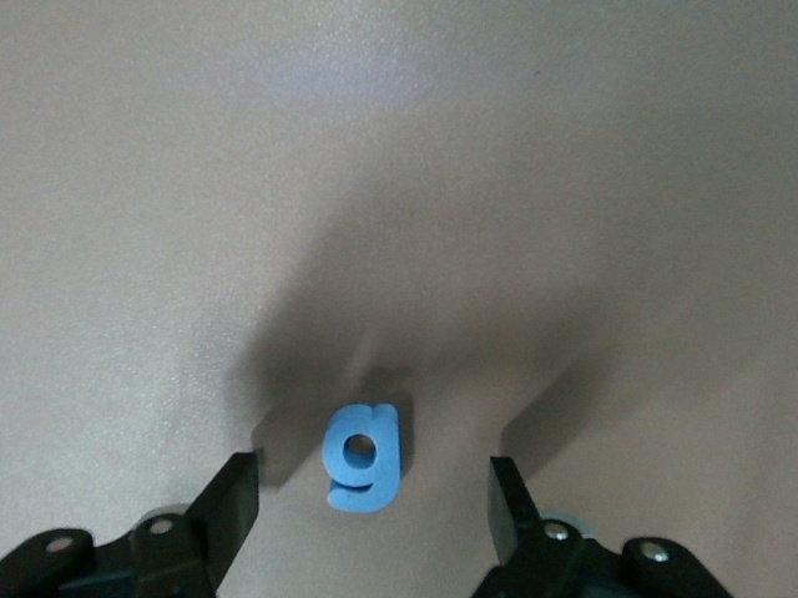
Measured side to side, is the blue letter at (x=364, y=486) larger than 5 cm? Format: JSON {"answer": false}
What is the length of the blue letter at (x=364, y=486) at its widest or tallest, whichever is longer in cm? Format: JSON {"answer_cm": 3.4}
